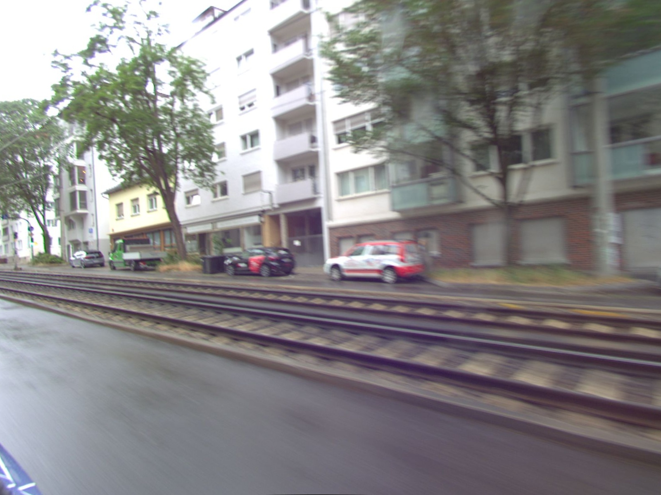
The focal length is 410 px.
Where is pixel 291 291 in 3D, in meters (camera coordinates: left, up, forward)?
(1.28, -1.38, 13.39)

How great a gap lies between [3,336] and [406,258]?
471 inches

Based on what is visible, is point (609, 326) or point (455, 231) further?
point (455, 231)

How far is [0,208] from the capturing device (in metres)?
44.4

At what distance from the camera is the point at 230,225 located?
29.0 meters

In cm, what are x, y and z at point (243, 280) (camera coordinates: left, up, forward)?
(443, -164, 2095)

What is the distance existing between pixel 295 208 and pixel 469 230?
10.9 metres

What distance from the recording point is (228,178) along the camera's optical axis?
2870 cm

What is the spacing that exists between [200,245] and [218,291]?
68.8 ft

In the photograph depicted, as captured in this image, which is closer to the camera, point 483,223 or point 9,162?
point 483,223

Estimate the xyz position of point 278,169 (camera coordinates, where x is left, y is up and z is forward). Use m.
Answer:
(3.28, 4.77, 25.89)

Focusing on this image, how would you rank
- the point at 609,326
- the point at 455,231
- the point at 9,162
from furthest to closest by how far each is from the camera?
1. the point at 9,162
2. the point at 455,231
3. the point at 609,326

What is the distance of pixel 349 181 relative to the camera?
909 inches

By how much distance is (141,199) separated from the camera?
37.9m

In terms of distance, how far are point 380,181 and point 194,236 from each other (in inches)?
737

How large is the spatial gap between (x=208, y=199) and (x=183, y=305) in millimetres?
21009

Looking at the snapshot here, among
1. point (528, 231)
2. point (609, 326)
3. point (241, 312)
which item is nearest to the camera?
point (609, 326)

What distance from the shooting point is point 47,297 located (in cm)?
1528

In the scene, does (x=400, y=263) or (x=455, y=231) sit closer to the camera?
(x=400, y=263)

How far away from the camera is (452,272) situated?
1628cm

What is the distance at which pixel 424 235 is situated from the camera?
65.6 ft

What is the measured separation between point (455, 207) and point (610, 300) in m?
8.31

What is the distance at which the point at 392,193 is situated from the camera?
19.9 m
